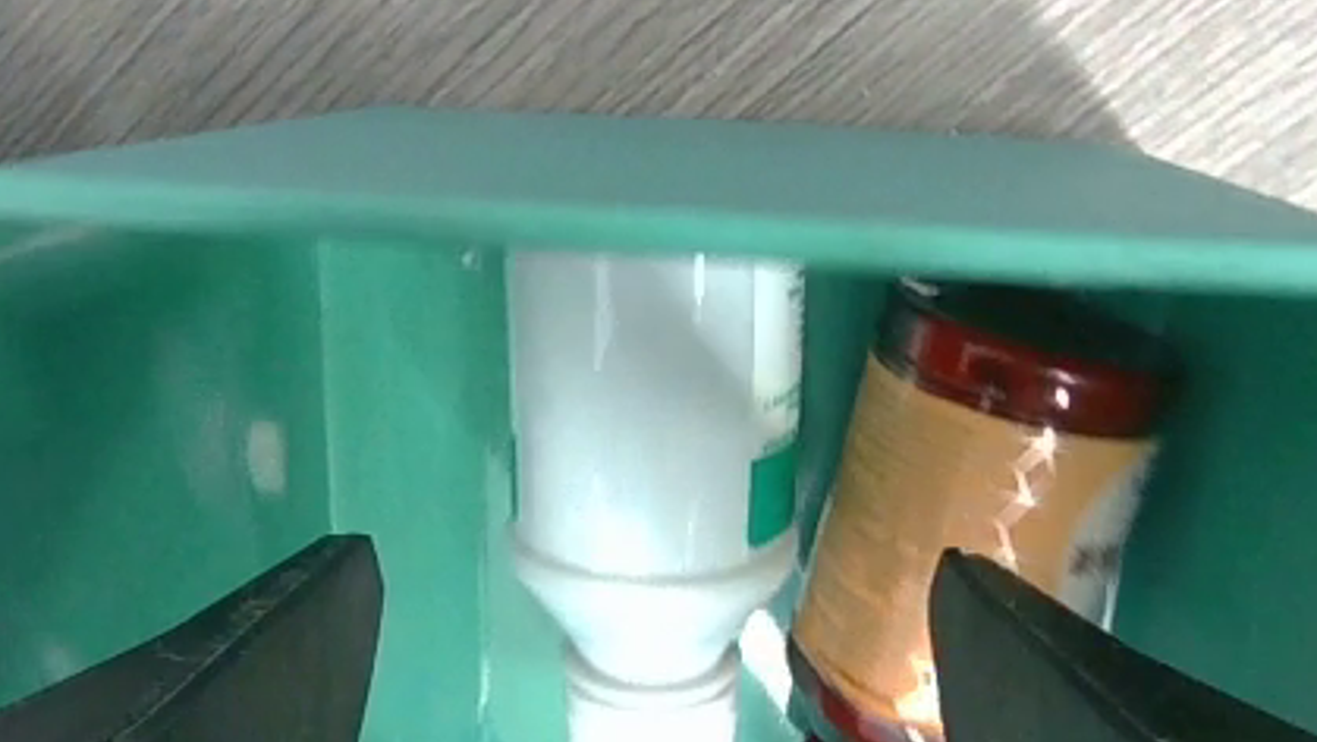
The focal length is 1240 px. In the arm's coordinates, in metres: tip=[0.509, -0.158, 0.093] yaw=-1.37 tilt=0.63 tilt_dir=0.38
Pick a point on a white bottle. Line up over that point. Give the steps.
White bottle: at (655, 366)
Where the gripper would land: (671, 507)
Error right in the image ~ -0.003 m
Error up in the image ~ 0.020 m
Image right, in the arm's axes = (cos(yaw), sin(yaw)) = (cos(-1.37), sin(-1.37)) = (0.199, -0.980)
Image up, in the arm's axes = (-sin(yaw), cos(yaw)) = (0.980, 0.199)
Move = error right * image right + error up * image up = -0.003 * (0.199, -0.980) + 0.020 * (0.980, 0.199) = (0.019, 0.007) m
New position = tip + move = (0.509, -0.158) + (0.019, 0.007) = (0.528, -0.151) m
Length of the move = sqrt(0.019**2 + 0.007**2) = 0.02025 m
Already lined up (within 0.02 m)? 0.02025 >= 0.02, so no
